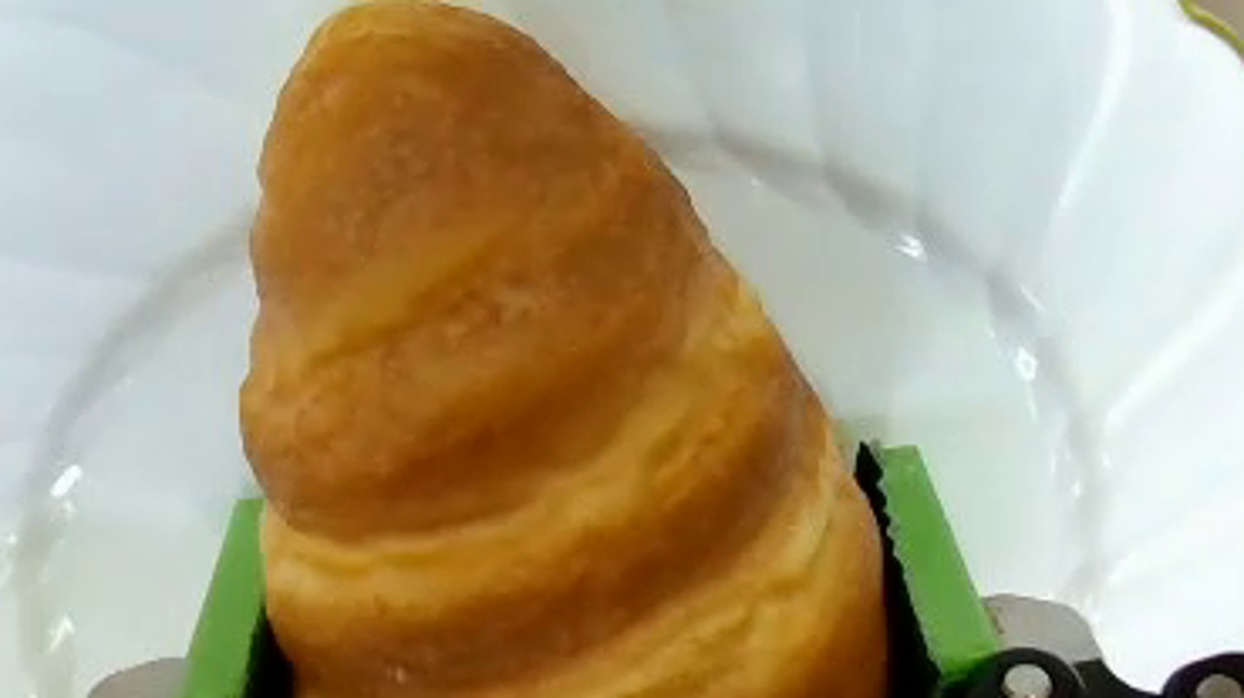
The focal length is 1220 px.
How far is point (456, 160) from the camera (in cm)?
9.9
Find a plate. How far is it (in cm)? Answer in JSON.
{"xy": [1009, 190], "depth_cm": 12.6}
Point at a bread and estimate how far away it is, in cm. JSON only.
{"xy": [574, 544], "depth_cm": 10.0}
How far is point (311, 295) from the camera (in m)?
0.10
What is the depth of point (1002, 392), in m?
0.14
